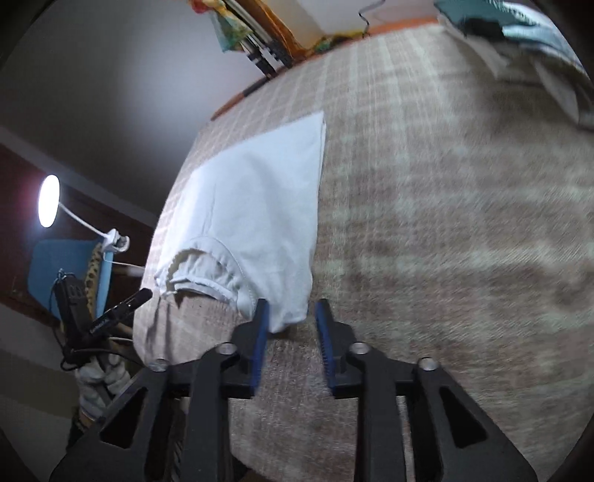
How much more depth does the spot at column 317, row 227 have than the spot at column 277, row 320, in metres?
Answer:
0.027 meters
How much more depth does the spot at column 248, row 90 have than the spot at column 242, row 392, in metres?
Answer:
0.336 meters
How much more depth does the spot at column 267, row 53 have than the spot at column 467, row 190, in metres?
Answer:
0.226 meters
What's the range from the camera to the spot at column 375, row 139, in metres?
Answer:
0.168 meters
